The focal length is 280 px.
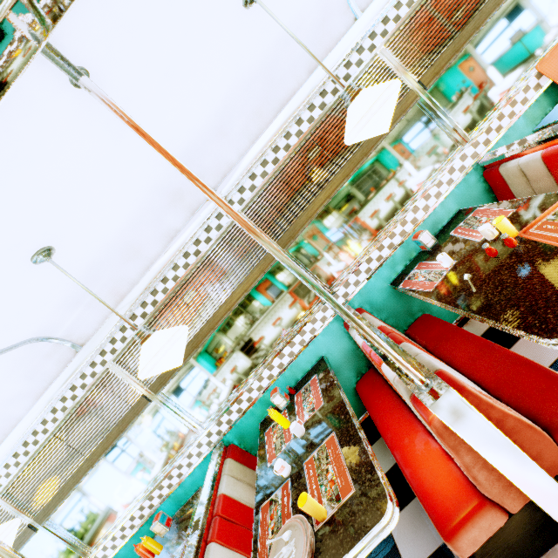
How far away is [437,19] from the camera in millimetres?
2535

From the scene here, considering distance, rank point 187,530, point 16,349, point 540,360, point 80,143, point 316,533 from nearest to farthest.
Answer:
1. point 80,143
2. point 316,533
3. point 540,360
4. point 16,349
5. point 187,530

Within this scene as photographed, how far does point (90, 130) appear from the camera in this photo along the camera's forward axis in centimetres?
136

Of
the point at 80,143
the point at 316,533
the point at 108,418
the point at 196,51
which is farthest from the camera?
the point at 108,418

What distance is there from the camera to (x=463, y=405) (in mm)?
1241

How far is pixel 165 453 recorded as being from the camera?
3064 millimetres

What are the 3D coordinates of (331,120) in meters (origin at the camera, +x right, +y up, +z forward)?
(0.51, 1.52, 2.67)

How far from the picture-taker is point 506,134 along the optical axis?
2703 millimetres

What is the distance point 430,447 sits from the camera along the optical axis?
1798 millimetres

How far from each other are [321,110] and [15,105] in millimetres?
2307

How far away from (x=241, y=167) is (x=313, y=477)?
97.3 inches

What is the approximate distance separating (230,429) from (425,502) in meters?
1.98

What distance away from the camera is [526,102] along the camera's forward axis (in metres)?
2.67

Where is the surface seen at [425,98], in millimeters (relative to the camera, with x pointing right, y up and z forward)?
(1385, 1716, 2646)

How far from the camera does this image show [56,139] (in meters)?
1.25

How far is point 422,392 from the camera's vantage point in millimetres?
1321

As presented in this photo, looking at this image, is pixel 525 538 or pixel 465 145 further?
pixel 465 145

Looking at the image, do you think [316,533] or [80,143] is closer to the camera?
[80,143]

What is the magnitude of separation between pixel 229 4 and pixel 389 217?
2080 millimetres

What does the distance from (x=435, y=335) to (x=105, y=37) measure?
2876 mm

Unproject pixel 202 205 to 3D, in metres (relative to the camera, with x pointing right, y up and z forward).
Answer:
(-0.71, 0.68, 2.58)

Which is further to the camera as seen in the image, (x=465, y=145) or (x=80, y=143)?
(x=465, y=145)

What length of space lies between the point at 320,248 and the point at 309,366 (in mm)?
1249
